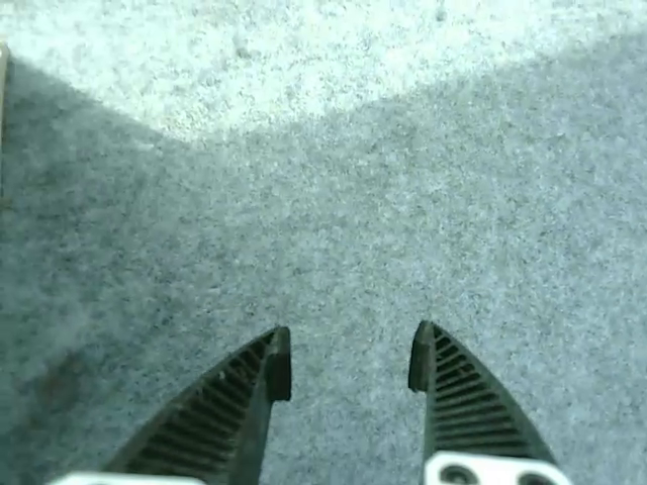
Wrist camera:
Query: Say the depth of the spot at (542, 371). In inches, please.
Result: About 8.2in.
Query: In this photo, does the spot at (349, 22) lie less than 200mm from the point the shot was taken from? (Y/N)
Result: N.
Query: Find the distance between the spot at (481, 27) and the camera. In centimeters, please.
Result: About 27.0cm.
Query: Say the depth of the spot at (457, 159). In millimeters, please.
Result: About 235mm.
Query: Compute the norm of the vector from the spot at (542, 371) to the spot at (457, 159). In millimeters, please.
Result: About 110mm.
